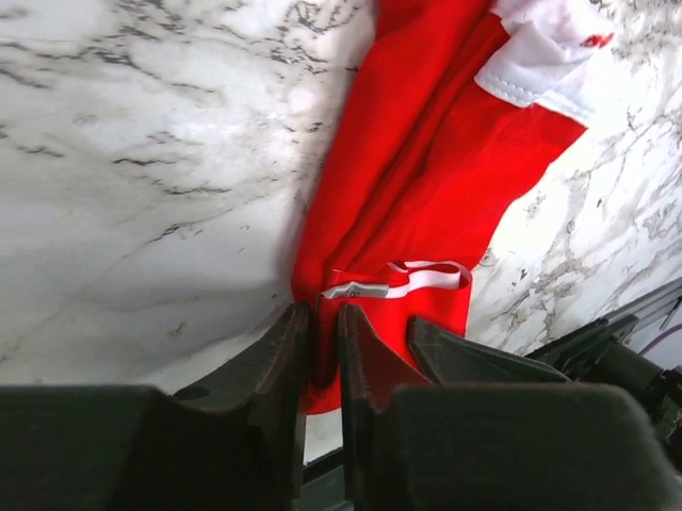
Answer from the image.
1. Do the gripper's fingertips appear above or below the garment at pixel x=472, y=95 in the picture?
below
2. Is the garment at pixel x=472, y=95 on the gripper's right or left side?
right
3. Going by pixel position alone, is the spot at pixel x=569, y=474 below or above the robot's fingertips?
below
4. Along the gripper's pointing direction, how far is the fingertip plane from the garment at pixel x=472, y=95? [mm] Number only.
47
